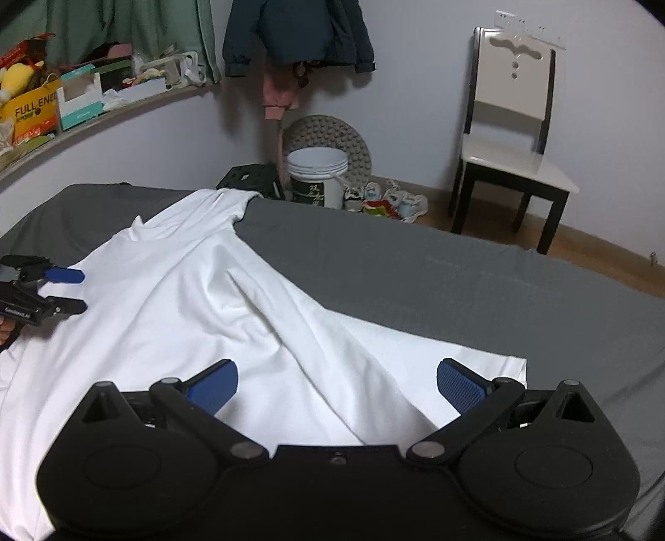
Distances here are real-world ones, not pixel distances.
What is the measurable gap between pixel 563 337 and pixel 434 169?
49.89 inches

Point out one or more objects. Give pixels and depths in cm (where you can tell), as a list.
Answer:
- cluttered shelf (62,104)
- white bucket (317,177): 111.2 cm

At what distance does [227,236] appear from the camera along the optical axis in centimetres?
33.5

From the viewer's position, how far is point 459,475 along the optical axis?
48 millimetres

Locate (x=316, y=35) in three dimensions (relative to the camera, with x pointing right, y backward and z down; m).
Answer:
(-0.074, -0.818, -0.898)

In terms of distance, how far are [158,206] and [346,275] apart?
0.333 metres

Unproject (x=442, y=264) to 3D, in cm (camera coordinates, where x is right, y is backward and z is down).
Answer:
(11.3, -32.0, -2.8)

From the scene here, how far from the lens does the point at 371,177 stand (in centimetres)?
147.2

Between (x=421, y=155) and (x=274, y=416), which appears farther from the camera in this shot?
(x=421, y=155)

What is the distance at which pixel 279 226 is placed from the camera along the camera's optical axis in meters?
0.367

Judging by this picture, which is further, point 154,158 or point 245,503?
point 154,158

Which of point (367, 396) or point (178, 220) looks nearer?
point (367, 396)

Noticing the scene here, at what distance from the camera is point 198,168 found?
1112mm

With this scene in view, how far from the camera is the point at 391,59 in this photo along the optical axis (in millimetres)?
1048

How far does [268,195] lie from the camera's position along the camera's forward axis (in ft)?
3.608

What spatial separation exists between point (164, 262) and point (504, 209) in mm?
1432

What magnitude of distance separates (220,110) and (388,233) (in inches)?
46.04

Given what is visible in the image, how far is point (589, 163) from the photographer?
0.967 metres
